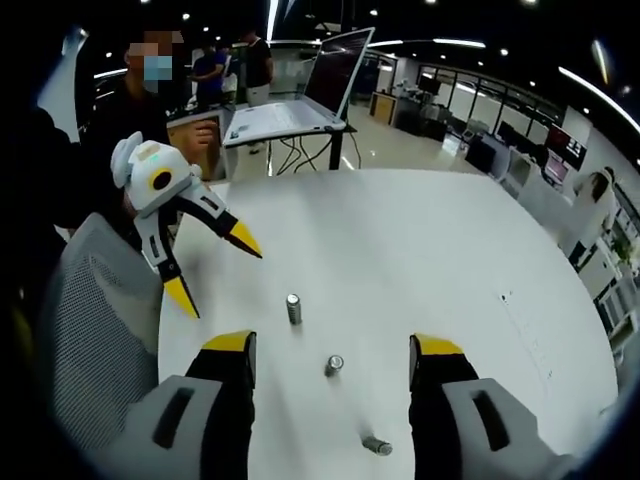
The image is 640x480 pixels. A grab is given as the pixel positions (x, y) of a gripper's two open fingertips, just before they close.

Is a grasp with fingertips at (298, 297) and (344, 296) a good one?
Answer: No

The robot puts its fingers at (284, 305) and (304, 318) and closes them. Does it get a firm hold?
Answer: Yes

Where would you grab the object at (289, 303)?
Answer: [[279, 313], [309, 311]]

